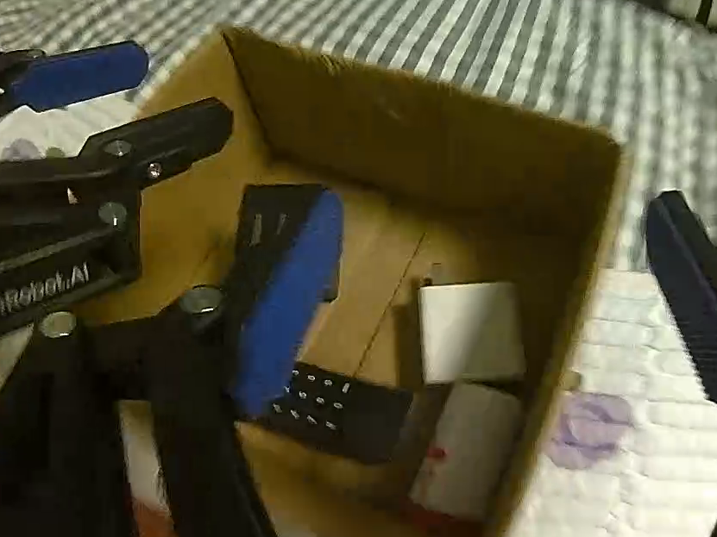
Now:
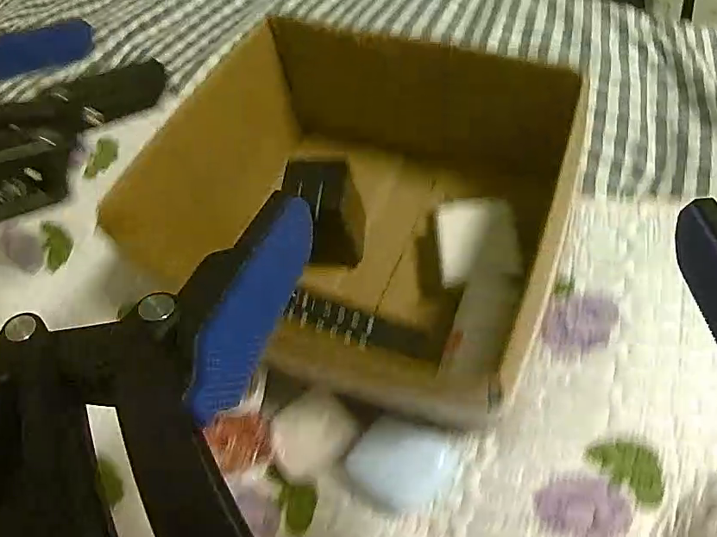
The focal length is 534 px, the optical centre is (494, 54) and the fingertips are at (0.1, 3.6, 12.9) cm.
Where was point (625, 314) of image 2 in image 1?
[639, 416]
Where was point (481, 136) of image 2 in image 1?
[485, 189]
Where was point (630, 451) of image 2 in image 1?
out of view
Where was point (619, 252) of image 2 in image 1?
[639, 339]
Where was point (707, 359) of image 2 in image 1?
out of view
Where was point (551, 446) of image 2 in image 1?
out of view
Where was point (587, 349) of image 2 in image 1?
[591, 456]
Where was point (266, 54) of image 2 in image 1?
[223, 69]
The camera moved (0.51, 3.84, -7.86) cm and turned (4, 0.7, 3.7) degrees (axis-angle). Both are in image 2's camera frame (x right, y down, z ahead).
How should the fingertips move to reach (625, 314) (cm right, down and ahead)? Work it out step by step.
In image 1: (639, 416)
Lens distortion: too large to triangulate
Depth by eye ≈ 27.7 cm
Right of the camera ≈ 7.6 cm
Down from the camera ≈ 15.1 cm
From the fingertips = (right, down, depth) − fingertips = (7.6, 15.1, 27.7) − (0.1, 3.6, 12.9) = (7.5, 11.5, 14.8) cm
Between the fingers? no
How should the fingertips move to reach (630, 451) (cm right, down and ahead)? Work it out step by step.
In image 1: out of view, so can't triangulate
Depth by eye ≈ 20.7 cm
Right of the camera ≈ 6.8 cm
Down from the camera ≈ 20.0 cm
From the fingertips = (right, down, depth) − fingertips = (6.8, 20.0, 20.7) − (0.1, 3.6, 12.9) = (6.7, 16.4, 7.8) cm
Between the fingers? no
